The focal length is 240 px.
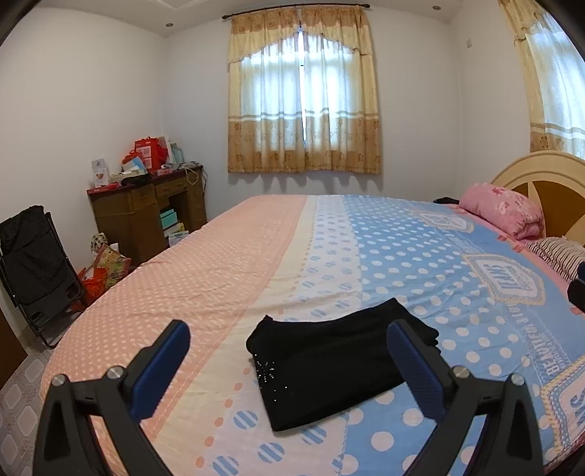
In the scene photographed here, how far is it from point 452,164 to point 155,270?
2648 millimetres

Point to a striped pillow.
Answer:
(565, 254)

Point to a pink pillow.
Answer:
(503,215)

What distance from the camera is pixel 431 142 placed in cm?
197.4

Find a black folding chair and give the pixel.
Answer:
(35, 269)

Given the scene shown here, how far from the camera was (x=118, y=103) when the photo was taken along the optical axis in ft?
5.325

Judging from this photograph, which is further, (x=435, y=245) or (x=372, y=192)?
(x=372, y=192)

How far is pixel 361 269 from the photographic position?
61.1 cm

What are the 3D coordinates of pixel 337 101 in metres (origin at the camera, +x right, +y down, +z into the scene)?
(0.439, -1.328, 2.005)

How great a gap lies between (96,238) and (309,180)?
213.3 cm

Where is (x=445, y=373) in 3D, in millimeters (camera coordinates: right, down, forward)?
(55, 47, 61)

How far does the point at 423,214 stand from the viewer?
3.792 ft

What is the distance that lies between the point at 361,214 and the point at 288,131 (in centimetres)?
145.8

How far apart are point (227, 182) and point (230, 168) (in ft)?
0.597

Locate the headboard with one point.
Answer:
(557, 192)

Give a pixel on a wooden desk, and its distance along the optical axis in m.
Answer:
(151,211), 1.706 m

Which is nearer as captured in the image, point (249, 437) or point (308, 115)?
point (249, 437)

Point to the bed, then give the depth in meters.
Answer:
[255,254], 0.711 meters

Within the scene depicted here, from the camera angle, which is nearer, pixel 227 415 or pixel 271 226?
pixel 227 415

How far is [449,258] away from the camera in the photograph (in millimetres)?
649

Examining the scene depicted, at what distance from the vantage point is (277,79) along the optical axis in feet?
6.593

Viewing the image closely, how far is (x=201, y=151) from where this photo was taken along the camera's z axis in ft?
7.990

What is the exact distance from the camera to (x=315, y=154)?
2.214 metres
